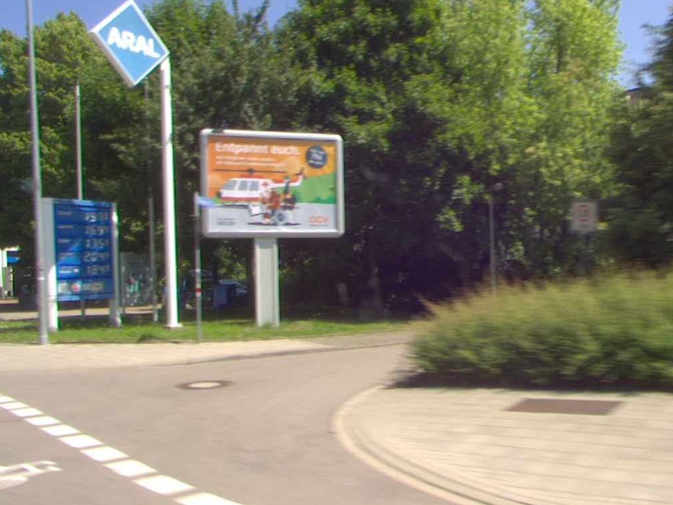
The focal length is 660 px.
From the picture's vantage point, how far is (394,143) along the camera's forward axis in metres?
20.7

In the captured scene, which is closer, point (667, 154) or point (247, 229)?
point (667, 154)

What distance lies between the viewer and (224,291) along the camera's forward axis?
99.0 ft

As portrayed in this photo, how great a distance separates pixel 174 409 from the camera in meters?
8.53

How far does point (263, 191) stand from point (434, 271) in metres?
12.3

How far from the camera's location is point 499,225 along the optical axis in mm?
24825

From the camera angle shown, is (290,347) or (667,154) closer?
(667,154)

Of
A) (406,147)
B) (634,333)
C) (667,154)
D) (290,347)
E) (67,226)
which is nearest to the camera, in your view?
(634,333)

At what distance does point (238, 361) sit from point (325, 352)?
8.26 feet

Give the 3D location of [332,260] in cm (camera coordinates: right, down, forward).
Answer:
(-8, 29, 2332)

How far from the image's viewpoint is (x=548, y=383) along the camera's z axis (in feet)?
27.2

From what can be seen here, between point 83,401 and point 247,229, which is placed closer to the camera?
point 83,401

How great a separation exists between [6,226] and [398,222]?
24.9m

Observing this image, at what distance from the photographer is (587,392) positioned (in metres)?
7.65

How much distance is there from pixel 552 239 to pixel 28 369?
20.3 meters

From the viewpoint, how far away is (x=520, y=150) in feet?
72.7

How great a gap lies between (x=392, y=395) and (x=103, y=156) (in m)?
16.8

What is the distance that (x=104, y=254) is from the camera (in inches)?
776

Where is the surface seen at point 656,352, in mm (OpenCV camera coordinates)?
(3775, 1123, 7300)

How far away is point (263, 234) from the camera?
19.2 meters

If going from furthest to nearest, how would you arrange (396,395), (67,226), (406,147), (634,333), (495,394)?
1. (406,147)
2. (67,226)
3. (396,395)
4. (495,394)
5. (634,333)

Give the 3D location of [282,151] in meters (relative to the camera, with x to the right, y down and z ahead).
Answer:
(-1.48, -2.74, 19.34)

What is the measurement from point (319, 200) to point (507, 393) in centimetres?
1220
